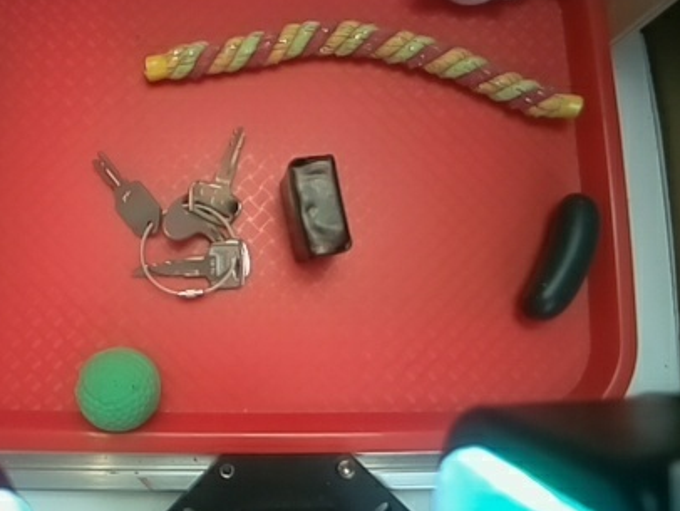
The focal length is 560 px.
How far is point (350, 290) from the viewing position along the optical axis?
305mm

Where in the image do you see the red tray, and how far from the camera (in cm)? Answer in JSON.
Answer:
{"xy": [2, 87], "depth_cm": 28.7}

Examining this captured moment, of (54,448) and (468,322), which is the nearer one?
(54,448)

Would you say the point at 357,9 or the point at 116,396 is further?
the point at 357,9

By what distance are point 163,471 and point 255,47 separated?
0.237 m

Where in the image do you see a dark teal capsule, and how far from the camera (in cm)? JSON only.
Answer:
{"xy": [561, 257], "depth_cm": 31.0}

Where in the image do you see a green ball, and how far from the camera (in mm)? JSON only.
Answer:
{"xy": [118, 387], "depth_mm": 253}

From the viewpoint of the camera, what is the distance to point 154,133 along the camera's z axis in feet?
0.979

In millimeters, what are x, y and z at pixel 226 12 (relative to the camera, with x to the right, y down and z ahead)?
(-63, -139, 315)

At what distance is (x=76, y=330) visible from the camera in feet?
0.904

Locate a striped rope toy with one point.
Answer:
(360, 51)

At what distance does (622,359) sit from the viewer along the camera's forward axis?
31.3 centimetres

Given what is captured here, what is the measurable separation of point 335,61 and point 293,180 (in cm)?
9.3

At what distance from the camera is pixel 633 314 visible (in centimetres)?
31.8

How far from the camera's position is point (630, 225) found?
0.347 m

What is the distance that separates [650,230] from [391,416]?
0.192m

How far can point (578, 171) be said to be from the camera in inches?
13.34

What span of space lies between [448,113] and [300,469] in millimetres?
212

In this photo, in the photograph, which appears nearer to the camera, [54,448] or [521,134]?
[54,448]

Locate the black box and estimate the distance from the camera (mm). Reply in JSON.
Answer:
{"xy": [319, 203], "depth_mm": 268}

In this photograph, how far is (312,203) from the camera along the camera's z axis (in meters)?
0.267

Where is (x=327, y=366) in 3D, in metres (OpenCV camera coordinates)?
(-0.006, 0.059, 0.297)
